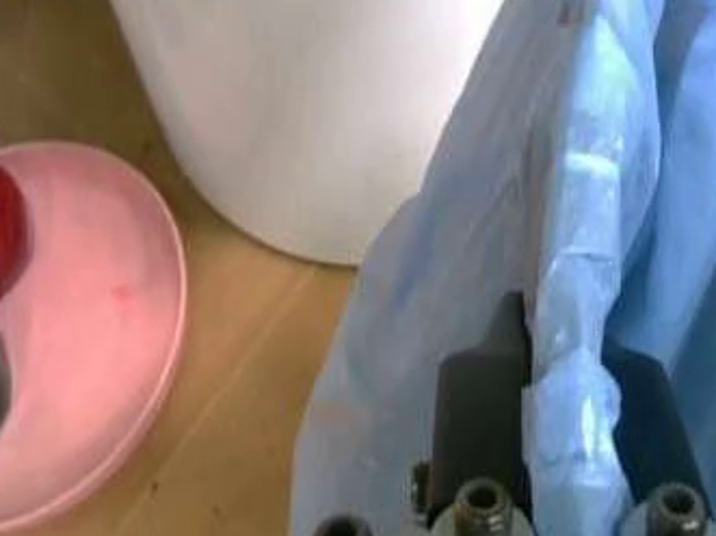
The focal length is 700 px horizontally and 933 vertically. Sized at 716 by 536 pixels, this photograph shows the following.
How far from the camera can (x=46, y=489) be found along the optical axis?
0.466 metres

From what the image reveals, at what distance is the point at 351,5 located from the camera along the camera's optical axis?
0.360 m

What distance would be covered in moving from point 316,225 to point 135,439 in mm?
154

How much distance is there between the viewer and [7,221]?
49.7 centimetres

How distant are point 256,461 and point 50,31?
13.01 inches

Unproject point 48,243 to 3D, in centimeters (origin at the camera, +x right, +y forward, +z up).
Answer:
(-21.1, 53.6, 1.1)

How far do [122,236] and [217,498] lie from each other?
0.159 m

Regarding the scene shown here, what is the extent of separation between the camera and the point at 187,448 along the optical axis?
480 mm

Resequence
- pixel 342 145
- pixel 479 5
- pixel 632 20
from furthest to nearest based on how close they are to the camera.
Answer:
pixel 342 145
pixel 479 5
pixel 632 20

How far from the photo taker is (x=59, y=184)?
542 mm

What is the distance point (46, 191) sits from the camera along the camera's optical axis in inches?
21.36

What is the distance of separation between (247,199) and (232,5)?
5.46 inches

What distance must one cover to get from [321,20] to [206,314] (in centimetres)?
20.7

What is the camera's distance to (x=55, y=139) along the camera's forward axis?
583 mm

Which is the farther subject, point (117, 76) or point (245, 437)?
point (117, 76)

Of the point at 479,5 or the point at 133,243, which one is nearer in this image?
the point at 479,5

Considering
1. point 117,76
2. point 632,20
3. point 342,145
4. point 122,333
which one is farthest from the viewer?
point 117,76

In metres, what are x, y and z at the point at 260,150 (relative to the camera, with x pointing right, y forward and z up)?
(-0.057, 0.457, 0.054)

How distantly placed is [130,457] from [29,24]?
0.302 m

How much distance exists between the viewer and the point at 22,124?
23.22 inches

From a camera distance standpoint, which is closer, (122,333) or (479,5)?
(479,5)

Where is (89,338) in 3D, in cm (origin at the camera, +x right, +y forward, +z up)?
(-17.6, 50.8, -3.7)

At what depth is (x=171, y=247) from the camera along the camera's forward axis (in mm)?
510
